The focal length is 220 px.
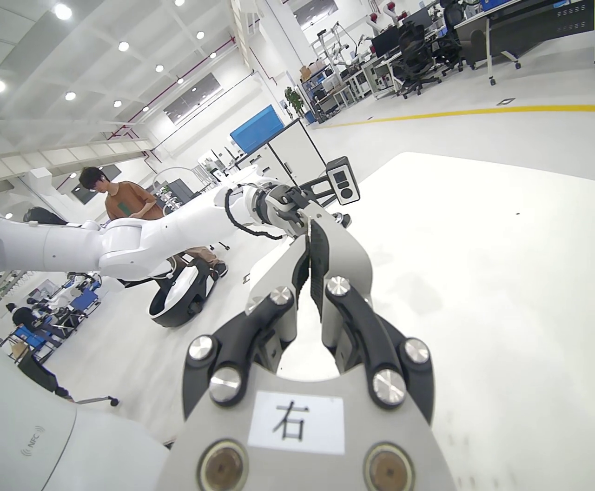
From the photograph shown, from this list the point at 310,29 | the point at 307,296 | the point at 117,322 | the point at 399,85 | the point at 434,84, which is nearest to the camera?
the point at 307,296

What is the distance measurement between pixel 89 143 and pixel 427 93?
6857mm

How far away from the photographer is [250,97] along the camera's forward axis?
5.490 metres

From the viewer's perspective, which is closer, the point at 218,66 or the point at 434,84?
the point at 434,84

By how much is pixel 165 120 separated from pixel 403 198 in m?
6.725

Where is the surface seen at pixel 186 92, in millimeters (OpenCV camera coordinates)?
(-2978, -3473, 5241)

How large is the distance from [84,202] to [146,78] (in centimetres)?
304.3

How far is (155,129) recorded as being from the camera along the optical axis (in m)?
5.331

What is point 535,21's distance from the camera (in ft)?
6.081

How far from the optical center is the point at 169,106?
5.249 meters

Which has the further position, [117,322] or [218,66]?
[218,66]

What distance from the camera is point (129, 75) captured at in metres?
4.010

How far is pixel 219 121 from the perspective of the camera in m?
5.500

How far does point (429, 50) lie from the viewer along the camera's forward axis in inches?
138.49

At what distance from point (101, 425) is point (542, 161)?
2.076 metres

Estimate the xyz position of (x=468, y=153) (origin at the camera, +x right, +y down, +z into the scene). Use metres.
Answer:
(1.257, -0.624, 1.719)

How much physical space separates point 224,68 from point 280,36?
1.789m

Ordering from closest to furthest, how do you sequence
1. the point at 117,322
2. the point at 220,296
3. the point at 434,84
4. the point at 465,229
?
1. the point at 465,229
2. the point at 220,296
3. the point at 117,322
4. the point at 434,84

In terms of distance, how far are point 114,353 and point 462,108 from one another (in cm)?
478.6

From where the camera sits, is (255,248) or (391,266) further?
(255,248)

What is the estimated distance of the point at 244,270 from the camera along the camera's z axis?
204.9 cm

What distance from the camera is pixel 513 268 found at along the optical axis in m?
0.257

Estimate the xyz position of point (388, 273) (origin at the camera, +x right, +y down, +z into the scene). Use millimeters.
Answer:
(134, 64, 364)
